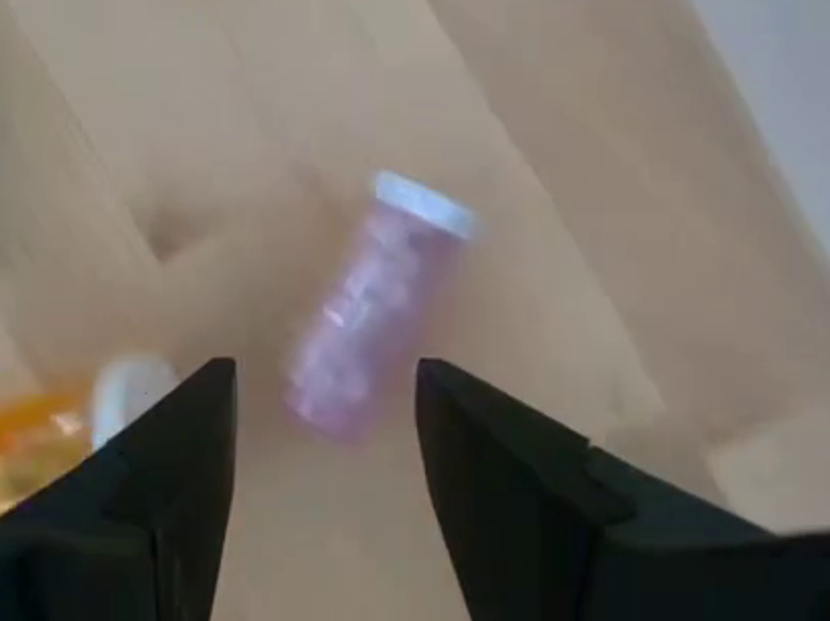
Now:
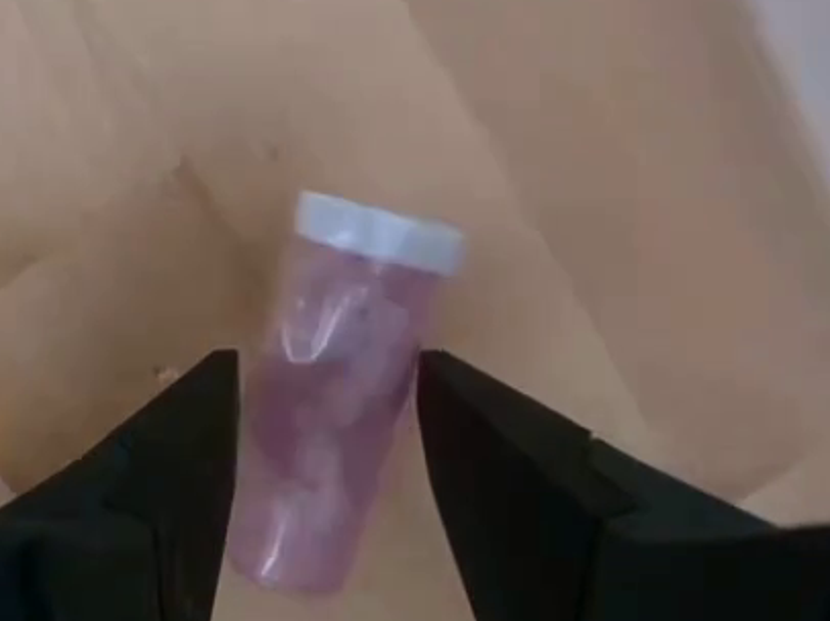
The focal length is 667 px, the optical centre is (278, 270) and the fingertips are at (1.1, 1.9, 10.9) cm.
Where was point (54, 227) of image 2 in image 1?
[220, 210]
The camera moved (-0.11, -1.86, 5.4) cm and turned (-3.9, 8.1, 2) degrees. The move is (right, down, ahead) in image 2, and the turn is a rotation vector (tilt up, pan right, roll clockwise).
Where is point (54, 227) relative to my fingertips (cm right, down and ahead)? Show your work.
Match in image 1: (220, 210)
Lens distortion: small
Without the rotation = (220, 210) rotated by (3.9, -8.1, -2) degrees = (119, 166)
Parallax in x = 119 - 54 = 65 px
Pixels from centre = 119 - 278 = -159 px
Depth = (focal length * move right - pixels from centre * move ahead) / parallax = (667 * (-0.11) - (-159) * 5.4) / 65 = (-73.37 - (-858.6)) / 65 = 785.23 / 65 = 12.1 cm
Right of the camera = (x - centre x) * depth / focal length = (54 - 278) * 12.1 / 667 = -4.1 cm
Down from the camera = (y - centre y) * depth / focal length = (227 - 270) * 12.1 / 667 = -0.8 cm
Offset = (right, down, depth) - fingertips = (-4.1, -0.8, 12.1) - (1.1, 1.9, 10.9) = (-5.2, -2.7, 1.2) cm
Between the fingers? no
